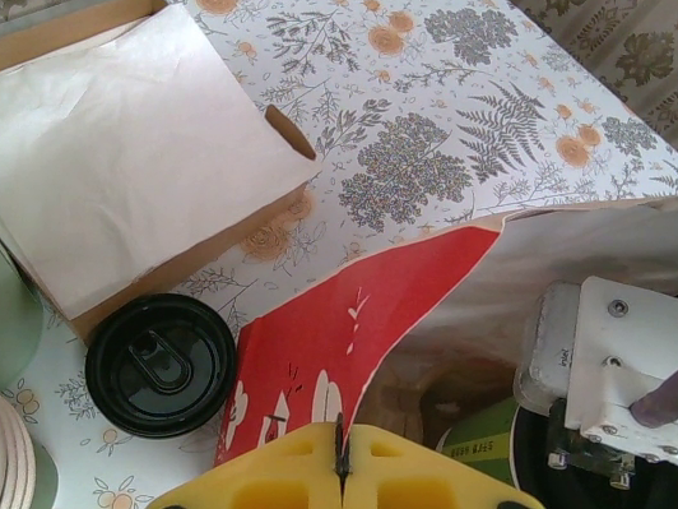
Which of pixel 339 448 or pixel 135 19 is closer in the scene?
pixel 339 448

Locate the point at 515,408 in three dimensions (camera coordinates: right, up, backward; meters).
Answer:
(0.083, -0.073, -0.232)

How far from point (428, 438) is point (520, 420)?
0.111 metres

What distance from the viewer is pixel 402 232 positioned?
0.444 metres

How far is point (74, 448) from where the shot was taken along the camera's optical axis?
303 mm

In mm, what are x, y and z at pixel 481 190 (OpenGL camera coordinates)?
(139, 62, -490)

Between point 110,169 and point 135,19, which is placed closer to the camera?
point 110,169

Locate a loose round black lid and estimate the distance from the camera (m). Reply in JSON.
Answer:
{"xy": [159, 364], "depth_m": 0.320}

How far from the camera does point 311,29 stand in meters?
0.522

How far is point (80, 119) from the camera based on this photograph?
35.3cm

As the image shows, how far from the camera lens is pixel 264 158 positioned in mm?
372

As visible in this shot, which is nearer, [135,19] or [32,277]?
[32,277]

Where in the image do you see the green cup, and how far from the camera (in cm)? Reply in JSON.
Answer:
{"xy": [481, 436], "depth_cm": 25.5}

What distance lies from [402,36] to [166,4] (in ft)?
0.863

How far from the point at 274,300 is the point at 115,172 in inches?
5.69

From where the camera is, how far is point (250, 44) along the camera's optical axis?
0.490m

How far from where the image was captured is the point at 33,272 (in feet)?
0.976

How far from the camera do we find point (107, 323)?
1.016 ft

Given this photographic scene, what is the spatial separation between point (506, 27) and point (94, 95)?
1.608ft
